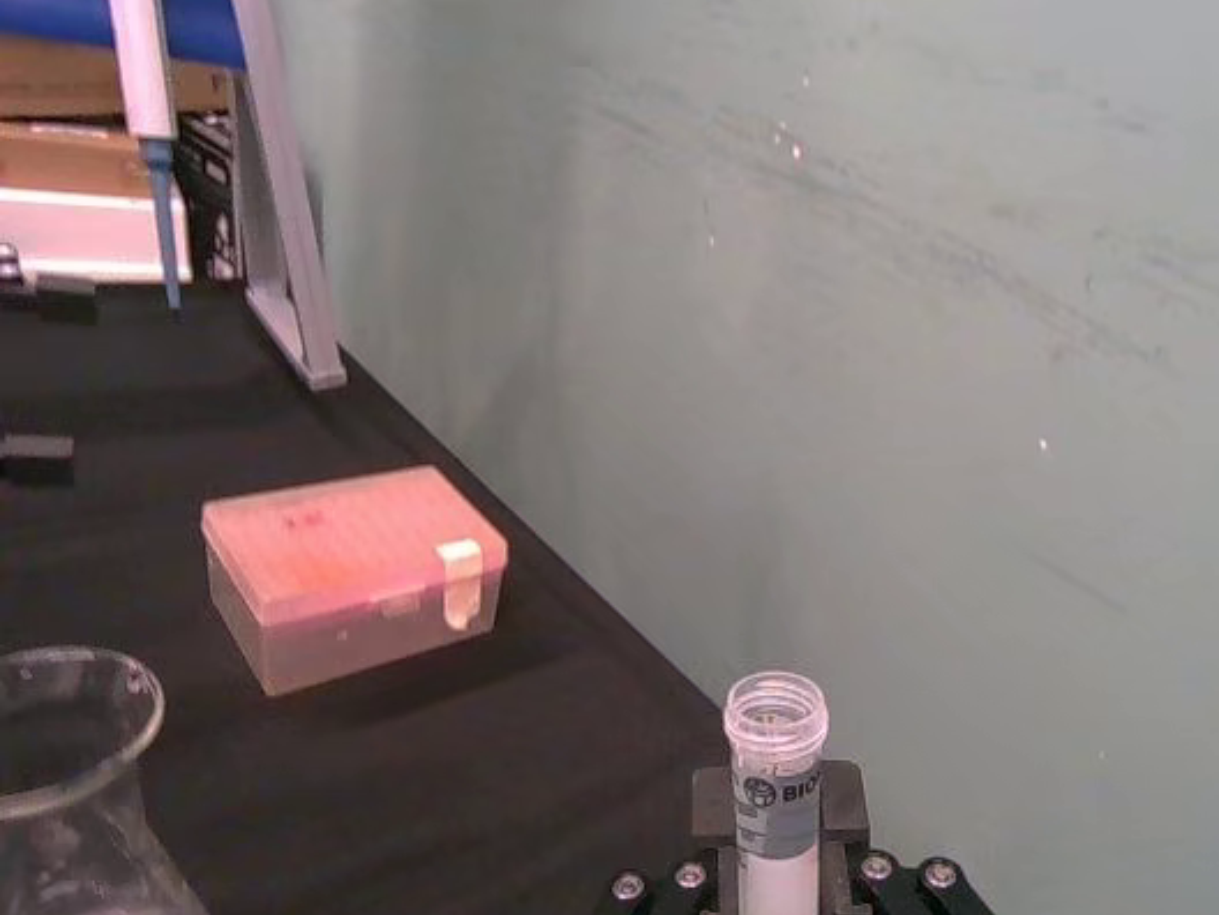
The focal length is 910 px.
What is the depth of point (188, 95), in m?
1.48
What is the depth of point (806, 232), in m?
0.79
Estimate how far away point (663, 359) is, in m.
0.96
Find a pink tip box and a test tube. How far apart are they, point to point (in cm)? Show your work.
Pink tip box: pixel (352, 576), depth ≈ 39.6 cm
Test tube: pixel (763, 703), depth ≈ 15.0 cm
Difference in the image plane ≈ 17.2 cm
Depth difference = 39.6 - 15.0 = 24.6 cm
Straight-line distance = √(difference in the image plane² + depth difference²) = √(17.2² + 24.6²) = 30.0 cm
